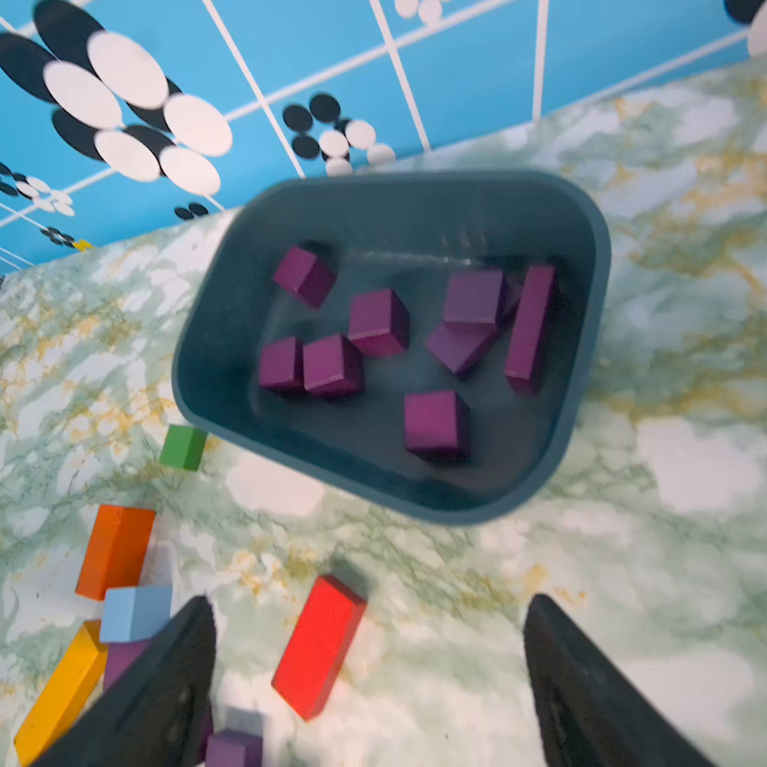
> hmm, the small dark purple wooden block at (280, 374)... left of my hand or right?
left
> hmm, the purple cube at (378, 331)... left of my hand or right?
right
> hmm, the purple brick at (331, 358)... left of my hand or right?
left
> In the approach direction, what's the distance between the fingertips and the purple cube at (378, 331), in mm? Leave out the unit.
181
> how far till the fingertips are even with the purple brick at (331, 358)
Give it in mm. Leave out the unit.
181
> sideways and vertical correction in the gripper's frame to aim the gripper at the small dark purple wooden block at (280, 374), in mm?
52 left, then 38 down
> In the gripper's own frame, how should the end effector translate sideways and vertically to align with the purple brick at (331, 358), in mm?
18 left, then 23 down
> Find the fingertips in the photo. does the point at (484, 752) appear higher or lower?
lower
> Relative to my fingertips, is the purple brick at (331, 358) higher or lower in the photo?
higher
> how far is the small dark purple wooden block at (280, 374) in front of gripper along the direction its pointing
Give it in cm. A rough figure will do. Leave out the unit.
19
